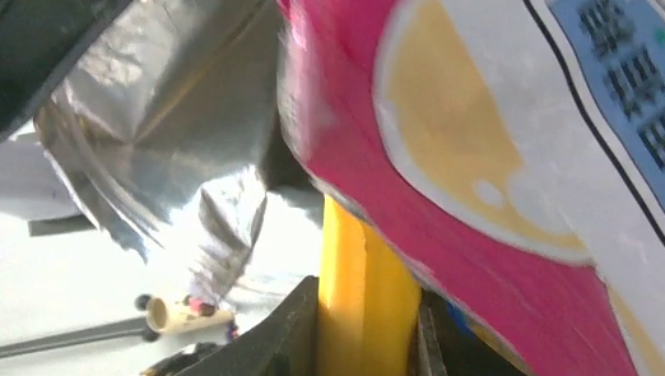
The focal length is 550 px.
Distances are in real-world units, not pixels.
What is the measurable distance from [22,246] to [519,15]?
9.585 feet

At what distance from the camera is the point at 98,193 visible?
8.83 inches

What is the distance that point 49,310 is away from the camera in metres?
2.554

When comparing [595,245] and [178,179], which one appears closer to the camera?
[595,245]

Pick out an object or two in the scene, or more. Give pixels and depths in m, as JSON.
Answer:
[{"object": "yellow scoop", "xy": [353, 258], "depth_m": 0.122}]

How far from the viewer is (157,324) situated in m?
2.402

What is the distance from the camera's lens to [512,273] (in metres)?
0.106

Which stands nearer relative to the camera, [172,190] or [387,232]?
[387,232]

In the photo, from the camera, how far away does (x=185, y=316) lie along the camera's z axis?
7.840 feet

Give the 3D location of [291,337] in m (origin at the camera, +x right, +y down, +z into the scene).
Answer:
(-0.007, 0.026, 0.097)

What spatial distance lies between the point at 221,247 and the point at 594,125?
0.460 feet

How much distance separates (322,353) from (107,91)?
150 millimetres

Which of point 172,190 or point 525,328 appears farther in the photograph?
point 172,190

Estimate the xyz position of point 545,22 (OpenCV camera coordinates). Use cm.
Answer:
(4.1, -3.1, 10.3)

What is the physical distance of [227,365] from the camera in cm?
8.6

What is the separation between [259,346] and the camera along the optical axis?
93mm

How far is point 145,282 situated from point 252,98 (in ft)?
8.534

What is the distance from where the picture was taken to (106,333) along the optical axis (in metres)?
2.557
